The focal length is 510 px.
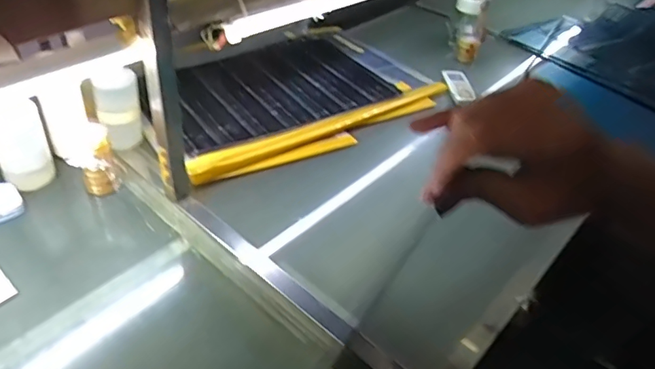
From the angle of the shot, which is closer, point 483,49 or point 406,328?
point 406,328

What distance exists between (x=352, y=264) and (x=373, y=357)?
0.145 m

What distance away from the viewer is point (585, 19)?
1822 millimetres

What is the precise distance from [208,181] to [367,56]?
2.180 ft

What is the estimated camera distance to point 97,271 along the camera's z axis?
2.369ft

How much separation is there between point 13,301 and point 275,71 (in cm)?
74.9

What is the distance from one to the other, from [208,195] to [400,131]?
395 mm

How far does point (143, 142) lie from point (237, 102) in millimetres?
222

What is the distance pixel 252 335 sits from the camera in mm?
680

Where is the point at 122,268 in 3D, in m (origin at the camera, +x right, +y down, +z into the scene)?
(-0.295, 0.119, 0.733)

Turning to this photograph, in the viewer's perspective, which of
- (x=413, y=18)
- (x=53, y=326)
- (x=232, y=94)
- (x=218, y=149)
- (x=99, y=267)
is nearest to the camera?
(x=53, y=326)

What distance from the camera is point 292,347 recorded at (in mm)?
669

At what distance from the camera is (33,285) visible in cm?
70.3

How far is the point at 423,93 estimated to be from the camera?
1207 millimetres

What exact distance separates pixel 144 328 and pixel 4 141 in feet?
1.284

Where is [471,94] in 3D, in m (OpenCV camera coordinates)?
(0.342, -0.214, 1.215)

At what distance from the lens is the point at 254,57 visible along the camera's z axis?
4.149ft

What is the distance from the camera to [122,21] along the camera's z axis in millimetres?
699

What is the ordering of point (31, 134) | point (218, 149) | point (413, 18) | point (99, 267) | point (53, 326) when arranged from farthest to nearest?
point (413, 18) > point (218, 149) > point (31, 134) > point (99, 267) > point (53, 326)

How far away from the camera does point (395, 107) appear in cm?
112.4

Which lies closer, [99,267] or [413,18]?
[99,267]

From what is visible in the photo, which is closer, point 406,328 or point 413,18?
point 406,328

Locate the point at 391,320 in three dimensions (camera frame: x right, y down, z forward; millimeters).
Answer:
(89, 188, 727)
